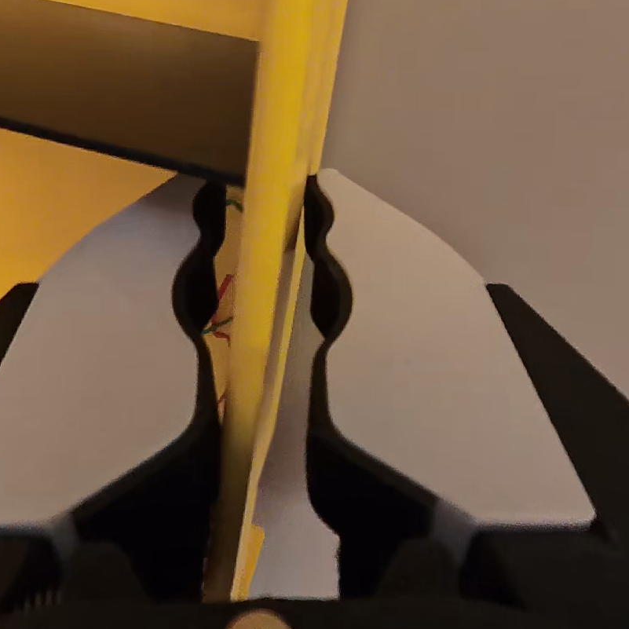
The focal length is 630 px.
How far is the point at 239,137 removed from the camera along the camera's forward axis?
0.099 meters

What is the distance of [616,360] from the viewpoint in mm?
178

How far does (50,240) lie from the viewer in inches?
7.77

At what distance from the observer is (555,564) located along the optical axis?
0.219 ft

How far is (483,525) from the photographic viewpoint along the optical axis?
0.069 m

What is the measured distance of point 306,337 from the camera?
203mm
